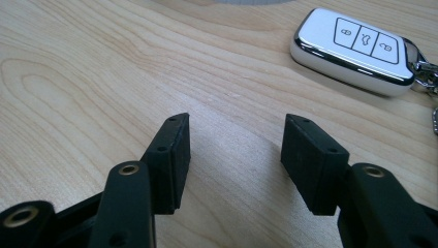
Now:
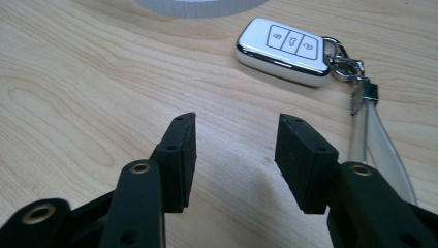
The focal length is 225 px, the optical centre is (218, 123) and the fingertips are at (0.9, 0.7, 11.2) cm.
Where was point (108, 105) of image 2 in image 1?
[139, 102]
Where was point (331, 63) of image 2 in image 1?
[416, 70]
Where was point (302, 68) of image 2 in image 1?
[377, 74]
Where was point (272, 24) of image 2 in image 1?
[338, 16]
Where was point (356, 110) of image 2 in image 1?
out of view
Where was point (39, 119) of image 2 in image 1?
[57, 113]
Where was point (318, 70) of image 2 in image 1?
[399, 78]
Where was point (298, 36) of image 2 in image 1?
[371, 34]
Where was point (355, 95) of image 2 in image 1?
out of view
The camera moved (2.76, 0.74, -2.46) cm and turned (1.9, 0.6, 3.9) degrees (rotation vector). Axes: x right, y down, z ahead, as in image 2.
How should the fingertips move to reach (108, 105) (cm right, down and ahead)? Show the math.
Same point in image 1: (139, 102)
Lens distortion: small
With the camera's turn undone = (139, 102) rotated by (-1.9, -0.6, -3.9) degrees = (136, 115)
Parallax in x = 136 - 108 = 28 px
Pixels from centre = 136 - 218 = -82 px
Depth = (focal length * move right - pixels from centre * move ahead) / parallax = (225 * 2.76 - (-82) * (-2.46)) / 28 = (621 - 201.72) / 28 = 419.28 / 28 = 15.0 cm
Right of the camera = (x - centre x) * depth / focal length = (108 - 218) * 15.0 / 225 = -7.3 cm
Down from the camera = (y - centre y) * depth / focal length = (105 - 123) * 15.0 / 225 = -1.2 cm
Offset = (right, down, depth) - fingertips = (-7.3, -1.2, 15.0) - (0.9, 0.7, 11.2) = (-8.2, -1.9, 3.8) cm
Between the fingers? no
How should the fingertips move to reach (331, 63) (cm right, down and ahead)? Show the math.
Same point in image 1: (416, 70)
Lens distortion: small
With the camera's turn undone = (416, 70) rotated by (-1.9, -0.6, -3.9) degrees = (407, 65)
Parallax in x = 407 - 331 = 76 px
Pixels from centre = 407 - 218 = 189 px
Depth = (focal length * move right - pixels from centre * move ahead) / parallax = (225 * 2.76 - 189 * (-2.46)) / 76 = (621 - (-464.94)) / 76 = 1085.94 / 76 = 14.3 cm
Right of the camera = (x - centre x) * depth / focal length = (331 - 218) * 14.3 / 225 = 7.2 cm
Down from the camera = (y - centre y) * depth / focal length = (63 - 123) * 14.3 / 225 = -3.8 cm
Offset = (right, down, depth) - fingertips = (7.2, -3.8, 14.3) - (0.9, 0.7, 11.2) = (6.3, -4.5, 3.1) cm
Between the fingers? no
